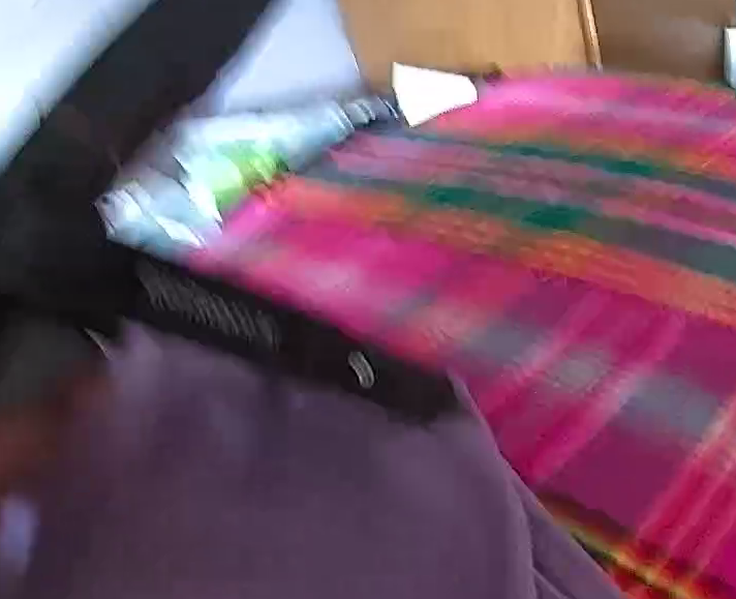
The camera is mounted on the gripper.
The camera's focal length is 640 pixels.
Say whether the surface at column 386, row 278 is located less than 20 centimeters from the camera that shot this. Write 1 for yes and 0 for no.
0
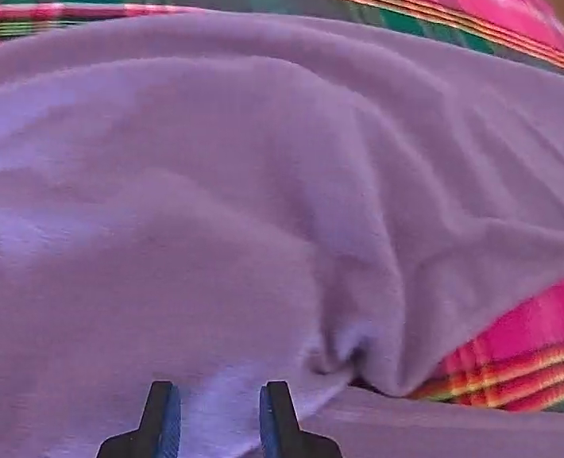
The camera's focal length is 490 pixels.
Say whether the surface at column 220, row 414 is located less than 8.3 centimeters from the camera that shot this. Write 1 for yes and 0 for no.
0
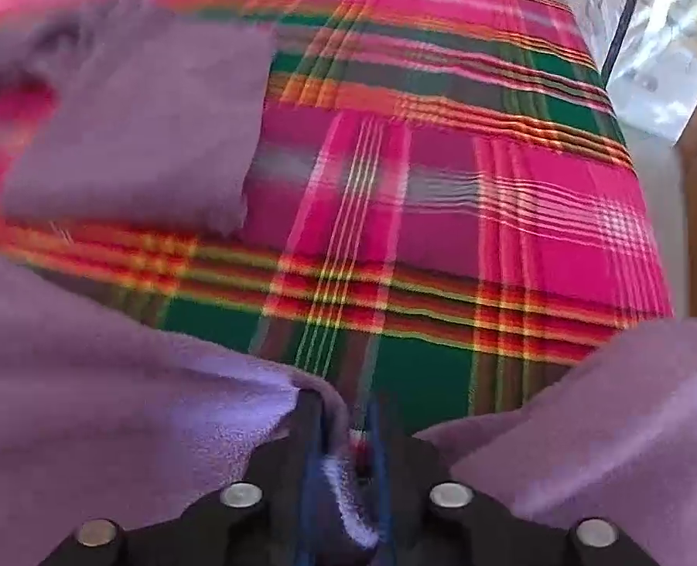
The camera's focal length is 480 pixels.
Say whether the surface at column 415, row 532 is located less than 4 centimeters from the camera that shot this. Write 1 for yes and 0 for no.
0
